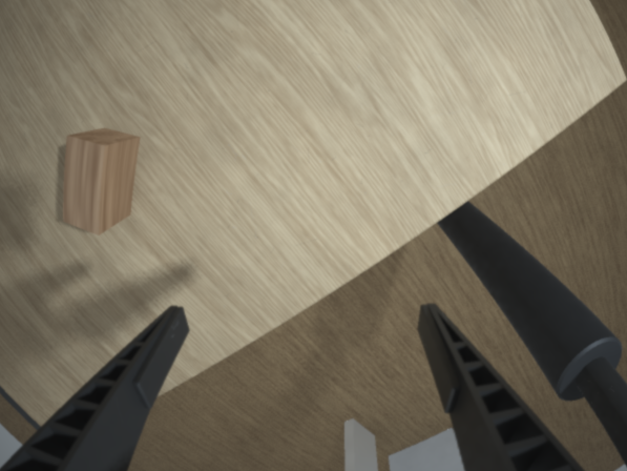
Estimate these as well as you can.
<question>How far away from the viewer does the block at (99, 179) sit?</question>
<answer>188 mm</answer>
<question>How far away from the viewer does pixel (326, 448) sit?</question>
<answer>1737 mm</answer>
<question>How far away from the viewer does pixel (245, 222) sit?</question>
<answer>240 mm</answer>
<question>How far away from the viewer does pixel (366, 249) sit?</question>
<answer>241 mm</answer>
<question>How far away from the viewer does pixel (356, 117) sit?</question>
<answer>208 mm</answer>
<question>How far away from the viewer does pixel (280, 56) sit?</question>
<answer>197 mm</answer>
